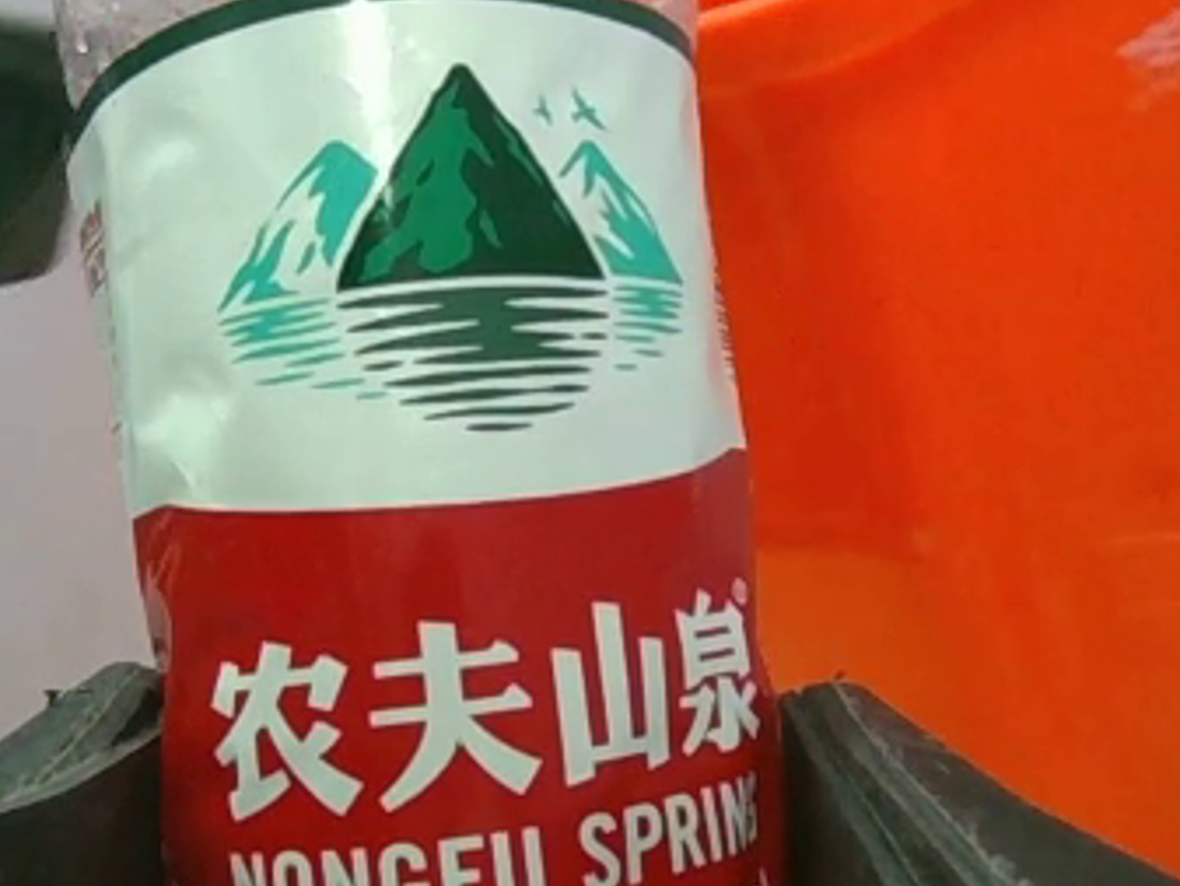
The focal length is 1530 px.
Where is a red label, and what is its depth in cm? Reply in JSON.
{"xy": [467, 698], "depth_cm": 10.8}
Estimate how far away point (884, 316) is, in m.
0.418
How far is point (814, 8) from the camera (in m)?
0.366
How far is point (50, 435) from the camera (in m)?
0.816
